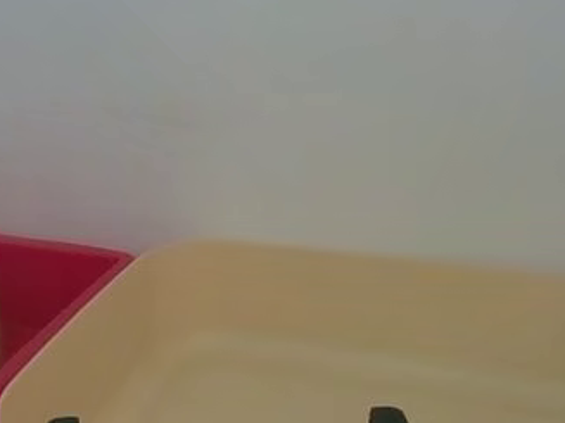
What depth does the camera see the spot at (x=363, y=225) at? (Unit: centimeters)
Around 45.0 cm.

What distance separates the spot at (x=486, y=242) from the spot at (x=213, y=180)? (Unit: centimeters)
Around 17.8 cm, point to point.

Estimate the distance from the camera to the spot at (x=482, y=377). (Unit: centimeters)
Maybe 43.3 cm.

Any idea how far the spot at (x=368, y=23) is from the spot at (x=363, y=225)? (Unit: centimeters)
approx 12.3 cm

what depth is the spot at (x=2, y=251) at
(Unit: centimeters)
The camera is 46.3 cm from the spot at (x=2, y=251).

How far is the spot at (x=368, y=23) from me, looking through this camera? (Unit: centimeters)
It's roughly 41.1 cm from the lens.

